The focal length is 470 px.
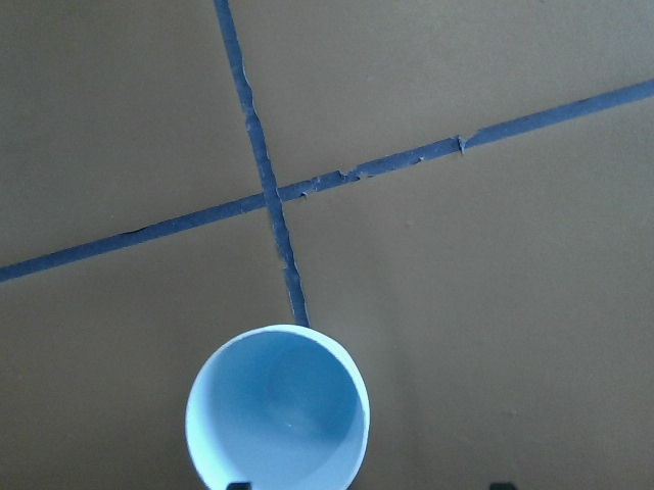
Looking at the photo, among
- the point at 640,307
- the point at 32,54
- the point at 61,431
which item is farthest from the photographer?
the point at 32,54

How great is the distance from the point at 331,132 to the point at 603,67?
174 mm

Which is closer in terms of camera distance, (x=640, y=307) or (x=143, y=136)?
(x=640, y=307)

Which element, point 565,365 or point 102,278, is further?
point 102,278

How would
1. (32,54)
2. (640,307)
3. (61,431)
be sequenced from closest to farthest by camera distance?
(640,307), (61,431), (32,54)

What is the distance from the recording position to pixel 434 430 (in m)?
0.28

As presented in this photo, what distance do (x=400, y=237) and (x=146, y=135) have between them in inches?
7.32

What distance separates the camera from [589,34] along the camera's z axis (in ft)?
0.97

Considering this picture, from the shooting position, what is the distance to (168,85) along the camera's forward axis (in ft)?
1.07

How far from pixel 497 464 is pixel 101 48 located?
0.38 meters

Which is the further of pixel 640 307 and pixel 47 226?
pixel 47 226

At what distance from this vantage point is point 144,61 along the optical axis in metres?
0.33

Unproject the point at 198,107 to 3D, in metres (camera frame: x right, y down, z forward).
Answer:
(-0.088, -0.093, 0.322)

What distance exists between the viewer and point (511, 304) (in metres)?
0.28

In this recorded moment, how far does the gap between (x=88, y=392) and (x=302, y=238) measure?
17.4cm

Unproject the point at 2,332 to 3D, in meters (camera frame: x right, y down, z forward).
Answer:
(-0.222, 0.061, 0.321)

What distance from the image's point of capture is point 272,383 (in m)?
0.29

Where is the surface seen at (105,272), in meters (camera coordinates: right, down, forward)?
(-0.149, 0.019, 0.317)

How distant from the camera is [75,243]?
32.2 cm

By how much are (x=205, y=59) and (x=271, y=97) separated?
0.06m

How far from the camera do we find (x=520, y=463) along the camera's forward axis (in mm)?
274

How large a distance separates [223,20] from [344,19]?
8.4cm

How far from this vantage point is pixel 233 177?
31.4 centimetres
